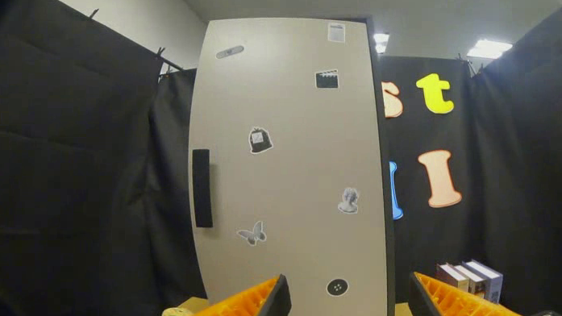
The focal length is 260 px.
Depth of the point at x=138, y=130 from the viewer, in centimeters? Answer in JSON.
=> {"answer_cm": 122.4}
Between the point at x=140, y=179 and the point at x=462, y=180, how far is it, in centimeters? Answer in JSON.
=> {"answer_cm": 153.4}
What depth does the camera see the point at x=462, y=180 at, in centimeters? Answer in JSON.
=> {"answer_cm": 99.3}
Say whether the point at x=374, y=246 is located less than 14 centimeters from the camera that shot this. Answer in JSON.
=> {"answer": false}
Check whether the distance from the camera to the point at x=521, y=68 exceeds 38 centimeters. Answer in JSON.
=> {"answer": true}
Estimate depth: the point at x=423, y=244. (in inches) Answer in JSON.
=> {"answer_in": 38.3}
